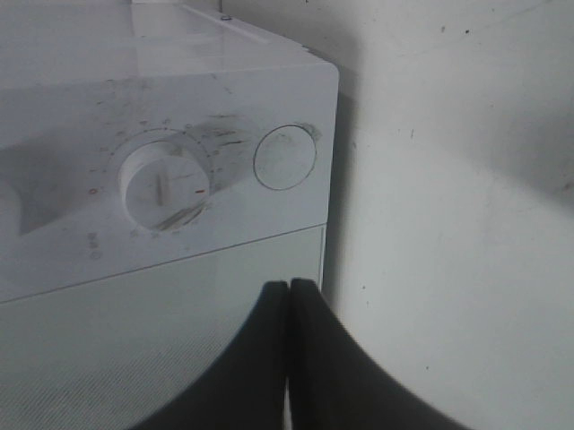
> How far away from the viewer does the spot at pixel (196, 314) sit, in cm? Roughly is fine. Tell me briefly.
Somewhere near 25 cm.
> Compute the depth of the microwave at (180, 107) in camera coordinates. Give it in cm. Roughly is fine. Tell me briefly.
Maybe 20 cm.
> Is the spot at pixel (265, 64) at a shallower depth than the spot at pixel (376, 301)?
Yes.
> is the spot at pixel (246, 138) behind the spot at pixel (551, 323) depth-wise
Yes.
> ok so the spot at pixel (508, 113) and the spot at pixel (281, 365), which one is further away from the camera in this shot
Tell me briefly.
The spot at pixel (508, 113) is more distant.
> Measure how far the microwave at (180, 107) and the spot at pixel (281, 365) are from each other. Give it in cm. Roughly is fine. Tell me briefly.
My estimate is 14 cm.
